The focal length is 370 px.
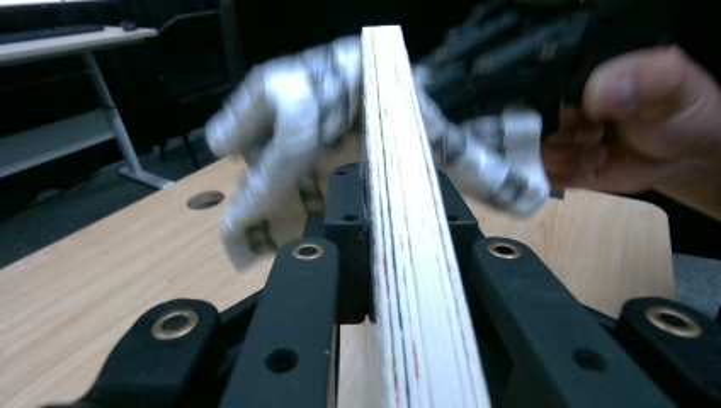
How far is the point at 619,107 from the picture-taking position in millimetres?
143

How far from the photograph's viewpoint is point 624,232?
0.398m

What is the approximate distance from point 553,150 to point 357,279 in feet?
0.513

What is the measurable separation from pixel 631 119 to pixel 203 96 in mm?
1867

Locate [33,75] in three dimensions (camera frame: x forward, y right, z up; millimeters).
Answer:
(1497, -1333, 524)

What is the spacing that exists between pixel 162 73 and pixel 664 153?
1924 mm

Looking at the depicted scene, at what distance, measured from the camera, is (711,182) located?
200mm

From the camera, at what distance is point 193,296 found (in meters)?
0.344

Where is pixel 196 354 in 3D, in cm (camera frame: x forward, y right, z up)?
(5.3, -2.3, -2.2)

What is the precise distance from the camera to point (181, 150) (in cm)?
210.5

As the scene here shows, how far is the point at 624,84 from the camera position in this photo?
0.458 feet

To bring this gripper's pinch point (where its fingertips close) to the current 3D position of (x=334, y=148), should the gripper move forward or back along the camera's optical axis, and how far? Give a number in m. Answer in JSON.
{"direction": "forward", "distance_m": 0.027}

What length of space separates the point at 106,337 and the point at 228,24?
4.084ft

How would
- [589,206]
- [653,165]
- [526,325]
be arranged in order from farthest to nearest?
[589,206] > [653,165] > [526,325]

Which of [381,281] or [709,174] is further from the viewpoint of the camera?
[709,174]

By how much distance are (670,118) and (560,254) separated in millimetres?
237

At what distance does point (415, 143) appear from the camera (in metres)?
0.089

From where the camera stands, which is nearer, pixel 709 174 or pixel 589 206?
pixel 709 174

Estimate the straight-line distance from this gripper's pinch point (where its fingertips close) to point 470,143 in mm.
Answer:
56

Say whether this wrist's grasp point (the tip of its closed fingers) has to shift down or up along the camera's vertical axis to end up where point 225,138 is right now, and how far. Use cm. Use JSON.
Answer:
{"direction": "up", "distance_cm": 3.2}

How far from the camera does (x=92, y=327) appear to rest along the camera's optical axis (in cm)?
31.8

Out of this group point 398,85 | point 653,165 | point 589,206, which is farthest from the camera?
point 589,206

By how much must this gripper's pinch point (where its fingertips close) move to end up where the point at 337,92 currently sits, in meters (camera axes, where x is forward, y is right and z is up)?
(0.023, -0.018, 0.047)

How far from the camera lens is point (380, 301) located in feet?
0.210

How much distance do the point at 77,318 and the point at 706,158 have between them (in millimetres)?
471

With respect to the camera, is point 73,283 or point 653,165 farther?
point 73,283

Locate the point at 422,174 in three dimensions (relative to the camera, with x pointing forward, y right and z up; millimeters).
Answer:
(82, 14, 6)
